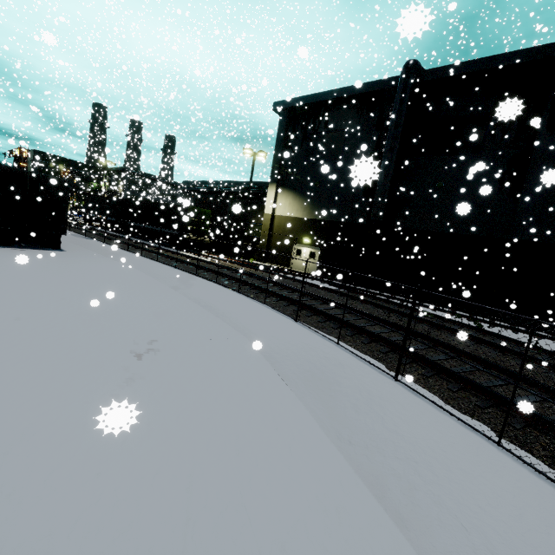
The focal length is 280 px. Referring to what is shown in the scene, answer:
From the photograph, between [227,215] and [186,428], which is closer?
[186,428]

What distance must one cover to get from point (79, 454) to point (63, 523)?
0.71 metres

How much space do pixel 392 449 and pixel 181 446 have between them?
2.95m

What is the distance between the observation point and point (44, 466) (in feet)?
8.54

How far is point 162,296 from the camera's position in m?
9.18

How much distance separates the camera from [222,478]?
9.14 feet

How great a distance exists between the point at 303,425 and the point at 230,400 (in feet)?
3.65

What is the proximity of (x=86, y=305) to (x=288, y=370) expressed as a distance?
5356 millimetres

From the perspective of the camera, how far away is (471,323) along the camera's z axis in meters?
14.4

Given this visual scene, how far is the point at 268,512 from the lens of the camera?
2.52m

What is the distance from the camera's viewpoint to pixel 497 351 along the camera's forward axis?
9.37 metres

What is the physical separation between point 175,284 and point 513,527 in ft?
39.1

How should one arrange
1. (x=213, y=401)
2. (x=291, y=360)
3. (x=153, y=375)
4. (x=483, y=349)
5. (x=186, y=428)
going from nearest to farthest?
1. (x=186, y=428)
2. (x=213, y=401)
3. (x=153, y=375)
4. (x=291, y=360)
5. (x=483, y=349)

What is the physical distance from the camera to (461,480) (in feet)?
11.6

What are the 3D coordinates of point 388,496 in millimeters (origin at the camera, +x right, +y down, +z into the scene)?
(1362, 2675, 3391)

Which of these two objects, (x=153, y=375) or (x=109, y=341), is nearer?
(x=153, y=375)

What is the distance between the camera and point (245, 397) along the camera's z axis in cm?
423

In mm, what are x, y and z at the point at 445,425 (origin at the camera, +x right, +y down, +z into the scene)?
(2858, 2518, 4727)

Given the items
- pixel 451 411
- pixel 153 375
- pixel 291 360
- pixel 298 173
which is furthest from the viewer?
pixel 298 173

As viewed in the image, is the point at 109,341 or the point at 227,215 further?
the point at 227,215

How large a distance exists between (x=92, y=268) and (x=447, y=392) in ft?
42.7

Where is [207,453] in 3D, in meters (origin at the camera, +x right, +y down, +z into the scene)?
(-0.77, 1.93, 3.05)

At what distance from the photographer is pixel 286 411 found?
406 centimetres
